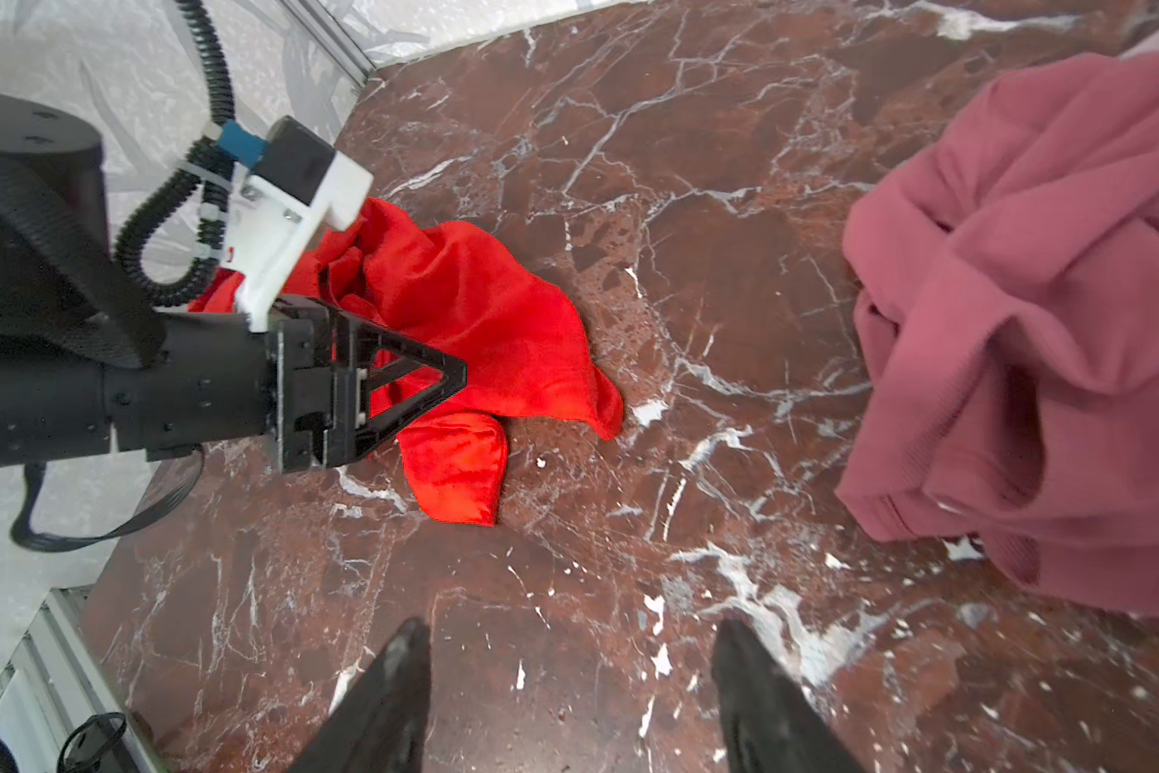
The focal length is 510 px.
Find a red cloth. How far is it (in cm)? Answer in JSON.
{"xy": [1076, 256], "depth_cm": 17.5}
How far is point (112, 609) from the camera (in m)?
0.503
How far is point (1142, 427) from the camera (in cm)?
14.8
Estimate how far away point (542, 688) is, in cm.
27.6
